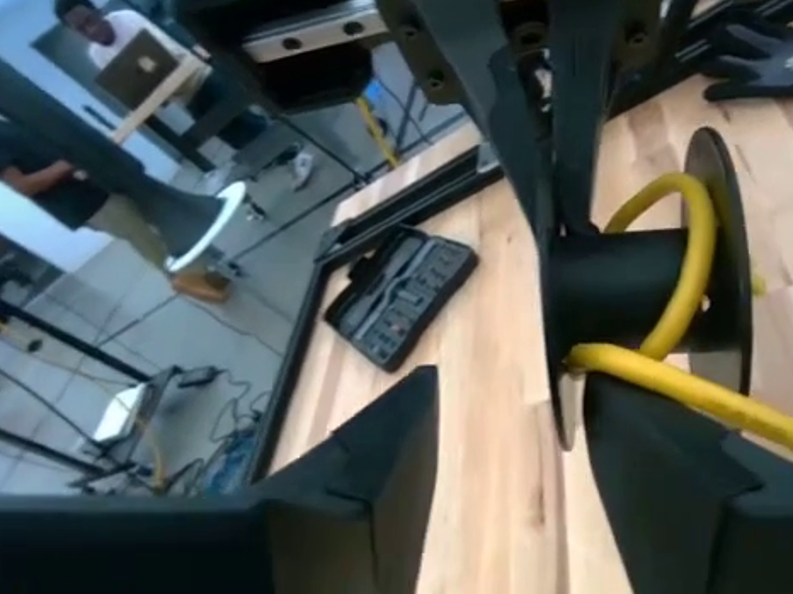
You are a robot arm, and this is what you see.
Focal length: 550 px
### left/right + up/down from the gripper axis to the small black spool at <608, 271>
Right: 2.0 cm, up: 2.0 cm.

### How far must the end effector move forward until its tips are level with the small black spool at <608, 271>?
1.5 cm.

